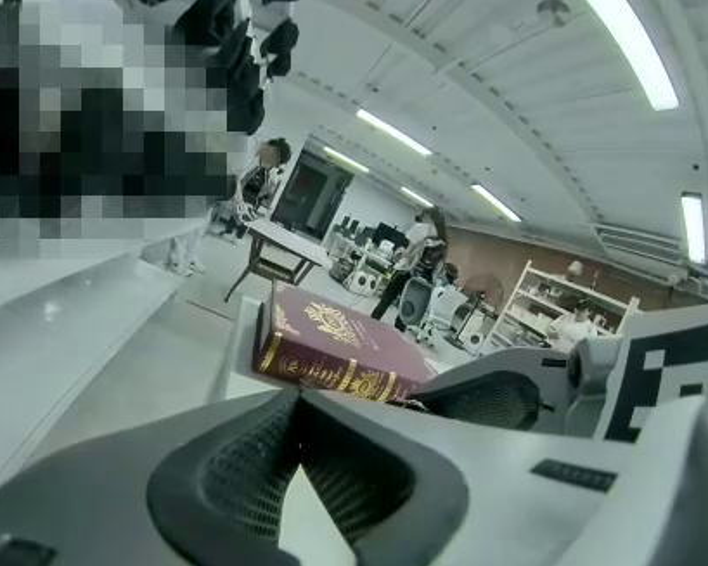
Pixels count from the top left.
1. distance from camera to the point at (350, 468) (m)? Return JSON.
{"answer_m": 0.078}
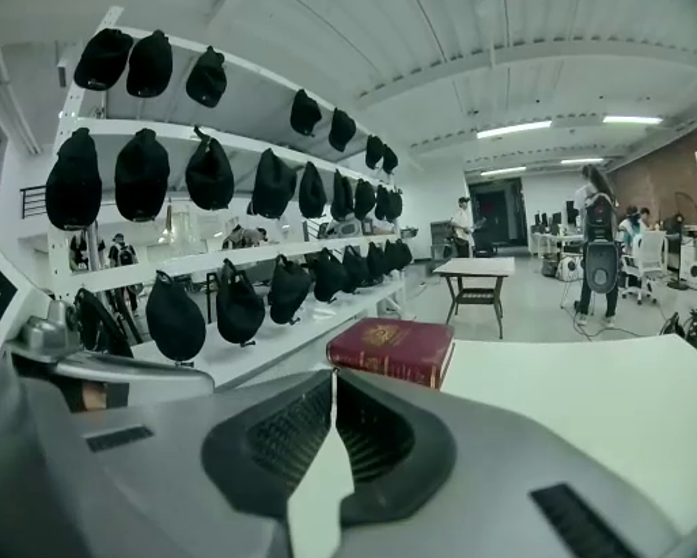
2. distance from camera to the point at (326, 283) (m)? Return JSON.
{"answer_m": 0.892}
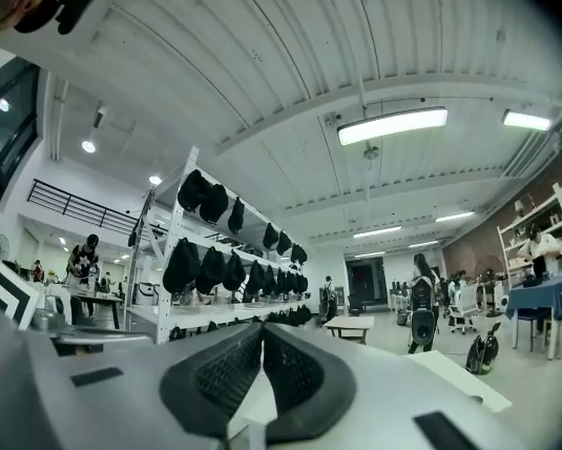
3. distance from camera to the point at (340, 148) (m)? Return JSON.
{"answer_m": 2.036}
